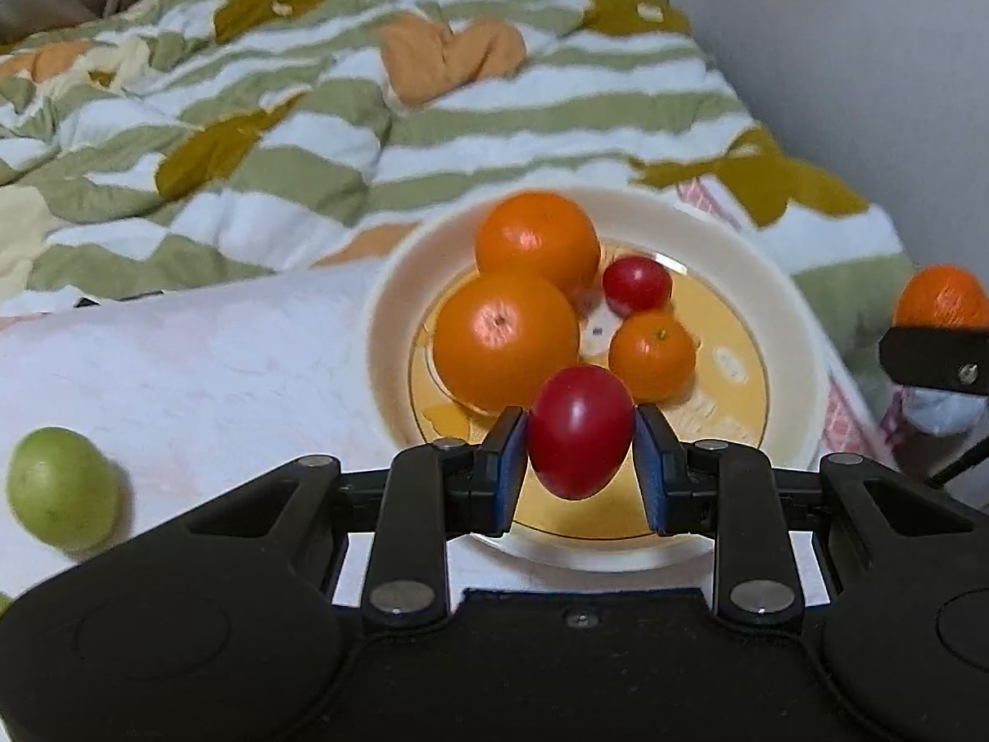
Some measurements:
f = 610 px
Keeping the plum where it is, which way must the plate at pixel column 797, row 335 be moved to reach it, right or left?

left

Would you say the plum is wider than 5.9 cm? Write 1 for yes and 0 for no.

0

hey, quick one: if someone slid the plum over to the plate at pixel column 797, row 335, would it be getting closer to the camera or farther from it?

farther

